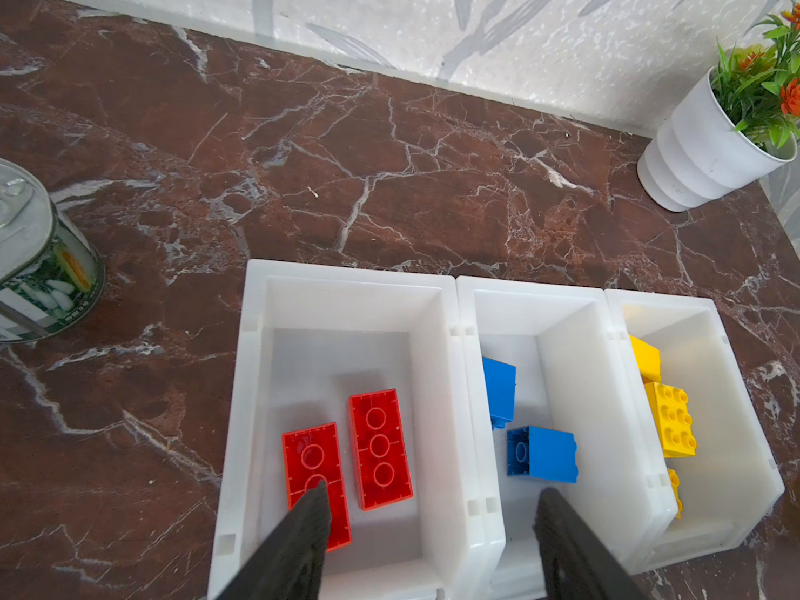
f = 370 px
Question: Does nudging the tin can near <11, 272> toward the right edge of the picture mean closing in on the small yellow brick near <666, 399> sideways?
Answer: yes

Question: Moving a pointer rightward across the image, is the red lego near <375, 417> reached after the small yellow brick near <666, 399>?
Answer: no

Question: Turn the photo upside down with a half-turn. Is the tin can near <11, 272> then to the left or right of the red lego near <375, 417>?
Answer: right

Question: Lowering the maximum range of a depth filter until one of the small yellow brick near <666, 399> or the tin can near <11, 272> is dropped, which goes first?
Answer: the small yellow brick

